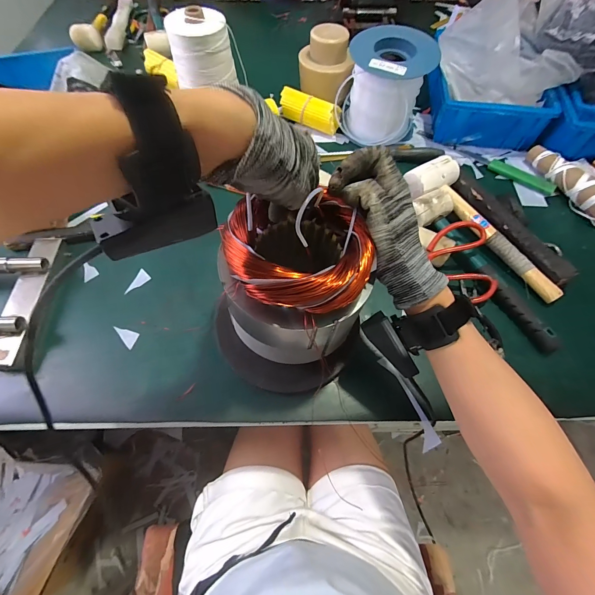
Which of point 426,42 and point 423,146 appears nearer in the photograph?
point 426,42

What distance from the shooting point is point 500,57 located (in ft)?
1.67

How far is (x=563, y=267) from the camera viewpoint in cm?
45.2

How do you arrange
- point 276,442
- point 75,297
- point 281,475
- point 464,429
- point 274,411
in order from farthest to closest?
point 276,442, point 281,475, point 75,297, point 274,411, point 464,429

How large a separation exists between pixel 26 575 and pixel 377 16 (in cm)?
145.2

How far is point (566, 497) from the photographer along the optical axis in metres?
0.24

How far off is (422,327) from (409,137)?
506 millimetres

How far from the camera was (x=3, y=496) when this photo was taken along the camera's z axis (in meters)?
0.71

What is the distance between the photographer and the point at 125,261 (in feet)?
1.56

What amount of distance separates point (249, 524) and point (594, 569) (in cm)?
38.8

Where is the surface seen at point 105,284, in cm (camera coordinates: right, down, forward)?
(-28.7, -1.9, 46.5)

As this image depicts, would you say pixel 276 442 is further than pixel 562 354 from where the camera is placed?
Yes

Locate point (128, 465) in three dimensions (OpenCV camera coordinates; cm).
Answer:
(-52.6, 52.2, 96.2)

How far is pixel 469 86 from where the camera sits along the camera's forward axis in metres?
0.58

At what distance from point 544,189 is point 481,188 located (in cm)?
11.9

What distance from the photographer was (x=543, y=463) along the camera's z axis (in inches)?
9.75

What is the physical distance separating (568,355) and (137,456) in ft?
3.66

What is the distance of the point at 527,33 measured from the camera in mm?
573

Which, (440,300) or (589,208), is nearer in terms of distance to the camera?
(440,300)

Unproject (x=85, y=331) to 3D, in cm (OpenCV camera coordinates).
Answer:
(-29.6, 4.7, 43.3)

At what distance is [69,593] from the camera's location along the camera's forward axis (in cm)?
82.1

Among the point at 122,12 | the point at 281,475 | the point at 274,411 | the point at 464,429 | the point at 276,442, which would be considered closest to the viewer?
the point at 464,429

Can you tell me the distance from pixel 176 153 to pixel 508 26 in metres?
0.64
